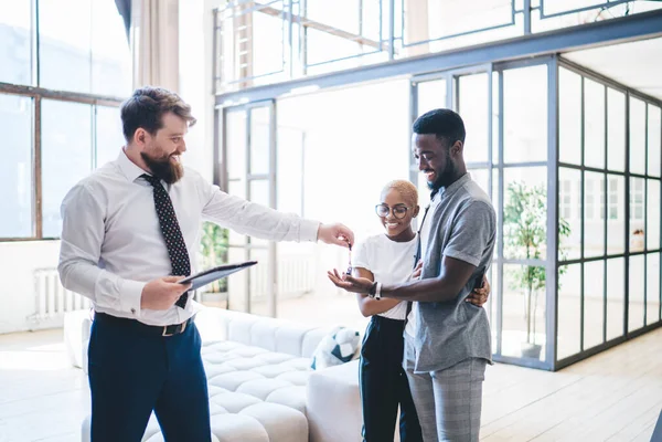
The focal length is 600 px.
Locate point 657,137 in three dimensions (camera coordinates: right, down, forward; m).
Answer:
(3.49, -0.89, 6.47)

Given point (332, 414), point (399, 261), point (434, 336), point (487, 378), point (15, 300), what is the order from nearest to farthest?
point (434, 336)
point (399, 261)
point (332, 414)
point (487, 378)
point (15, 300)

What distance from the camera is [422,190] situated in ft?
17.7

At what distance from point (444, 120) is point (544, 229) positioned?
349cm

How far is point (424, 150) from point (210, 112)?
19.4 ft

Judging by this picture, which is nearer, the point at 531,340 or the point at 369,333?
the point at 369,333

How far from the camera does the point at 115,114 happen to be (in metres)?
7.38

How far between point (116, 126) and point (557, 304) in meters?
5.42

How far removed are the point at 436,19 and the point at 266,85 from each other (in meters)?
1.94

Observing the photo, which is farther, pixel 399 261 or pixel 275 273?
pixel 275 273

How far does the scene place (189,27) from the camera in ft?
23.5

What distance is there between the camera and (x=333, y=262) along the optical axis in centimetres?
984

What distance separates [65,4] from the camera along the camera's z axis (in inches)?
269

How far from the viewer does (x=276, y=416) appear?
2721 mm

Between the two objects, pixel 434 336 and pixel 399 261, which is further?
pixel 399 261

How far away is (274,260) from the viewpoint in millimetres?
6527

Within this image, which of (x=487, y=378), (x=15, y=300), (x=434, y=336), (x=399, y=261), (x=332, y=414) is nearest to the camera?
(x=434, y=336)

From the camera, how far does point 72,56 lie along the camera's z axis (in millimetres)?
6922

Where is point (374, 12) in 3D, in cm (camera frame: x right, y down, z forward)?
(45, -214, 622)

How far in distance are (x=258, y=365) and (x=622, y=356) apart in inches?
139

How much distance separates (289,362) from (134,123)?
84.5 inches

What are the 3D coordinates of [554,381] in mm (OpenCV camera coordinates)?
(1655, 1189, 4480)

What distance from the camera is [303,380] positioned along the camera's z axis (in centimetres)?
321
